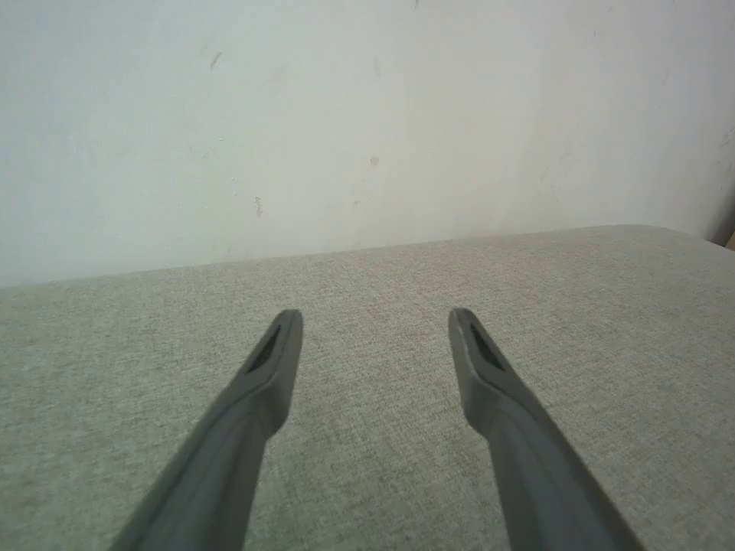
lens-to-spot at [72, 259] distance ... 0.347 meters
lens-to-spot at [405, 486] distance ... 0.123 meters
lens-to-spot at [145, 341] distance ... 0.184 meters
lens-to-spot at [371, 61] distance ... 0.356 meters
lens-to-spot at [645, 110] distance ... 0.542 meters
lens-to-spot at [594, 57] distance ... 0.454 meters
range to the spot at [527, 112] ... 0.460 meters
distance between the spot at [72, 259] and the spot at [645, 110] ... 0.761 meters
